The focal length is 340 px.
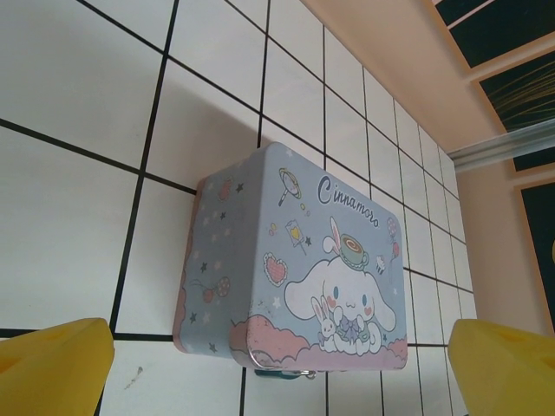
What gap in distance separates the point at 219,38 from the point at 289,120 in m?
0.102

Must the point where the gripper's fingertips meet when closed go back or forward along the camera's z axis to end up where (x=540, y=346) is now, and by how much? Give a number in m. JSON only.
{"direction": "back", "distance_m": 0.020}

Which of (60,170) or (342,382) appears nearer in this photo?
(60,170)

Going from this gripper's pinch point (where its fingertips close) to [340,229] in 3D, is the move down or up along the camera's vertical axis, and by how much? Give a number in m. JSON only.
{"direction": "up", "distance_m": 0.021}

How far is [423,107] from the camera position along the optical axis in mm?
666

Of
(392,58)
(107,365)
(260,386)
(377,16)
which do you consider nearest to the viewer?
(107,365)

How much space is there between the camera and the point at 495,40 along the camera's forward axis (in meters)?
0.519

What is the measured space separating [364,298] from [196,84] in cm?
20.9

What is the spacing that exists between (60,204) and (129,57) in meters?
0.115

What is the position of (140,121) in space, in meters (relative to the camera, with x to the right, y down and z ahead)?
(-0.092, -0.060, 0.230)

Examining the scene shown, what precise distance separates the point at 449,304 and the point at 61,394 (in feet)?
2.027

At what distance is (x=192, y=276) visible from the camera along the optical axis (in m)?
0.219

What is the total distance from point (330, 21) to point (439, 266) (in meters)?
0.424

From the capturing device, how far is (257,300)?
0.569 feet

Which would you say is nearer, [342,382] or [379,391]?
[342,382]

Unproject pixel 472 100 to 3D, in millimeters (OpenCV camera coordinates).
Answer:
(375, -208, 649)

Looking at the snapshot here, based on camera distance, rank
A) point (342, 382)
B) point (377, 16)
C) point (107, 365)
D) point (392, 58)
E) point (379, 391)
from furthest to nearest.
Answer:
point (392, 58)
point (377, 16)
point (379, 391)
point (342, 382)
point (107, 365)

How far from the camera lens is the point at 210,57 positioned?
292mm

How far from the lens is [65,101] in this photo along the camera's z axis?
0.649ft

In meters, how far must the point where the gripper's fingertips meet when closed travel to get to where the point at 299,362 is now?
0.103

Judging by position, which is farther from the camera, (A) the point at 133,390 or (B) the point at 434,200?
(B) the point at 434,200

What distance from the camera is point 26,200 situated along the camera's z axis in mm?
174

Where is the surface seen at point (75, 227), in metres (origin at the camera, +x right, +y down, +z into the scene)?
(-0.110, 0.010, 0.188)

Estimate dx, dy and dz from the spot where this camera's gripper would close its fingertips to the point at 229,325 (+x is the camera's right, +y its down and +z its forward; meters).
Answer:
(-0.025, 0.025, 0.083)

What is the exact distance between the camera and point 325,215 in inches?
9.06

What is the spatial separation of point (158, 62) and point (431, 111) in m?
0.592

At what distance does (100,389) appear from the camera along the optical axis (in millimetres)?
90
